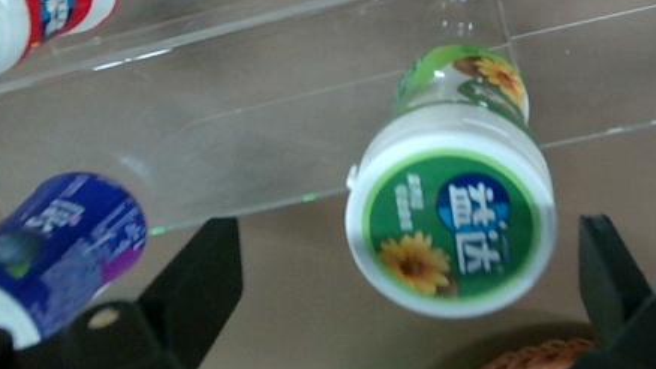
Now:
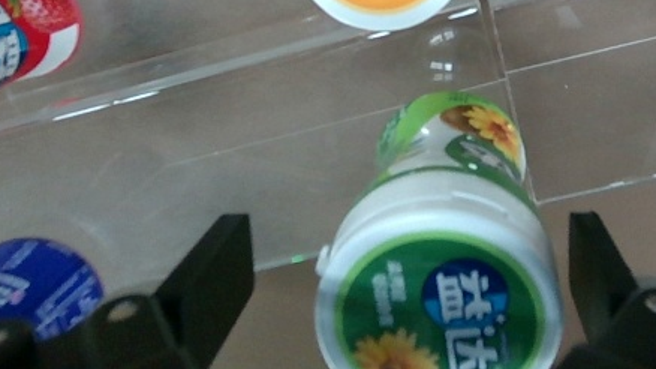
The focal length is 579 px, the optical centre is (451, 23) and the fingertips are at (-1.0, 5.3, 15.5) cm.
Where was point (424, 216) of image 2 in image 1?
[439, 137]
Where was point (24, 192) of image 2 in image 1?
[75, 132]
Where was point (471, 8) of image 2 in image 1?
out of view
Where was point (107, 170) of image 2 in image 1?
[146, 114]
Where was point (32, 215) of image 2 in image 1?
[82, 152]
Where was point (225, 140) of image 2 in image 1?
[253, 88]
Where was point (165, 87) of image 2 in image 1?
[196, 40]
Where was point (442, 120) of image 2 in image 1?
[454, 67]
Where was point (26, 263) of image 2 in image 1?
[80, 192]
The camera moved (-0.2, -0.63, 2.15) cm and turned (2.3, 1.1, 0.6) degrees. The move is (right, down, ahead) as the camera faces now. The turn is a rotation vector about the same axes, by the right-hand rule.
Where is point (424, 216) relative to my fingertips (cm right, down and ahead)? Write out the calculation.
Same point in image 1: (439, 137)
Lens distortion: small
Without the rotation = (439, 137) rotated by (-2.3, -1.1, -0.6) degrees = (429, 162)
Shift in y = 162 − 216 = -54 px
Pixels from centre = 162 − 23 = 139 px
Depth = (focal length × move down − pixels from centre × move ahead) / shift = (579 × (-0.63) − 139 × 2.15) / (-54) = (-364.77 − 298.85) / (-54) = -663.62 / (-54) = 12.3 cm
Right of the camera = (x − centre x) × depth / focal length = (424 − 451) × 12.3 / 579 = -0.6 cm
Down from the camera = (y − centre y) × depth / focal length = (216 − 23) × 12.3 / 579 = 4.1 cm
From the fingertips = (right, down, depth) − fingertips = (-0.6, 4.1, 12.3) − (-1.0, 5.3, 15.5) = (0.4, -1.2, -3.2) cm
Between the fingers? maybe
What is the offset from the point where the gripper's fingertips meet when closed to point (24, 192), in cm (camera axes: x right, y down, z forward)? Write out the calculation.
Same point in image 1: (75, 132)
Lens distortion: small
Without the rotation = (75, 132) rotated by (-2.3, -1.1, -0.6) degrees = (57, 162)
Shift in x = 57 − 24 = 33 px
Pixels from centre = 57 − 451 = -394 px
Depth = (focal length × move right − pixels from centre × move ahead) / shift = (579 × (-0.2) − (-394) × 2.15) / 33 = (-115.8 − (-847.1)) / 33 = 731.3 / 33 = 22.2 cm
Right of the camera ≈ -16.6 cm
Down from the camera ≈ 6.6 cm
From the fingertips = (right, down, depth) − fingertips = (-16.6, 6.6, 22.2) − (-1.0, 5.3, 15.5) = (-15.6, 1.3, 6.7) cm
Between the fingers? no
